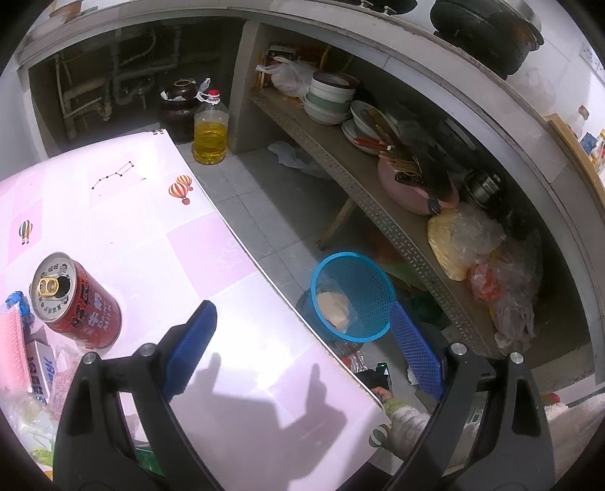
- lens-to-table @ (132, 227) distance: 23.1 centimetres
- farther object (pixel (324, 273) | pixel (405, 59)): pixel (324, 273)
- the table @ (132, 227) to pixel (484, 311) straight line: 77.9 centimetres
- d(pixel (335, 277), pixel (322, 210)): 38.0 centimetres
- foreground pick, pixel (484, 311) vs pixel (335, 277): pixel (484, 311)
